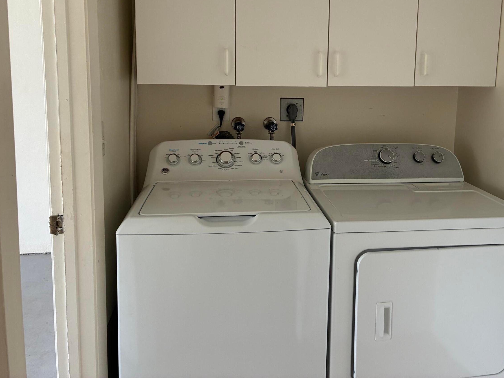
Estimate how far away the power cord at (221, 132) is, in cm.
227.1
